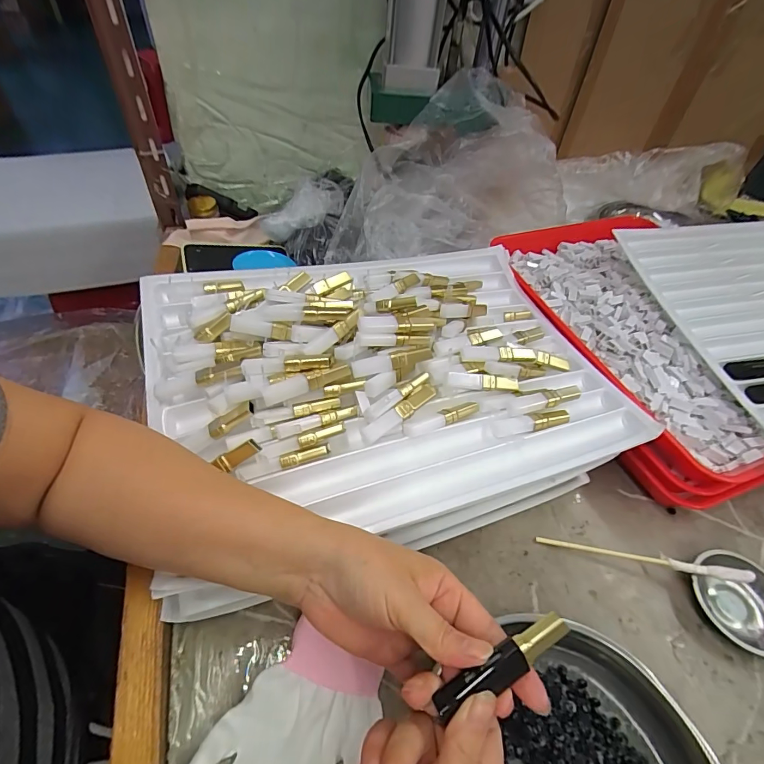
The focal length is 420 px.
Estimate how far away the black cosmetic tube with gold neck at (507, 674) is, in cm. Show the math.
Edges: (437, 717), (566, 623)
Actual span ≈ 8.6 cm
Span in the image = √((566 − 437)² + (717 − 623)²) = 160 px
Depth = focal length × actual span ÷ span in the image = 420 × 8.6 ÷ 160 = 22.6 cm
